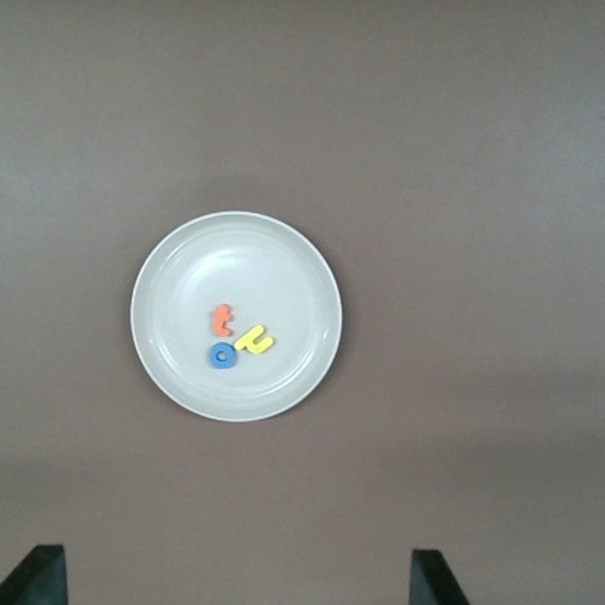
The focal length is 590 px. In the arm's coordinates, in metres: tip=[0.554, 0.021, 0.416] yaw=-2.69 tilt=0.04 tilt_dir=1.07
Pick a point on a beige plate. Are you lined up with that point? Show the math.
Beige plate: at (189, 286)
Where the gripper would land: (280, 351)
Gap right in the picture ≈ -0.087 m
Gap up in the picture ≈ 0.064 m
Picture right, in the arm's axes = (cos(yaw), sin(yaw)) = (cos(-2.69), sin(-2.69)) = (-0.900, -0.436)
Picture up, in the arm's axes = (-sin(yaw), cos(yaw)) = (0.436, -0.900)
Move = gap right · picture right + gap up · picture up = -0.087 · (-0.900, -0.436) + 0.064 · (0.436, -0.900) = (0.106, -0.020) m
Target = tip + move = (0.554, 0.021) + (0.106, -0.020) = (0.660, 0.001) m
Length of the move = √(0.106² + (-0.020)²) = 0.108 m
Lined up (within 0.02 m)? 0.108 ≥ 0.02, so no
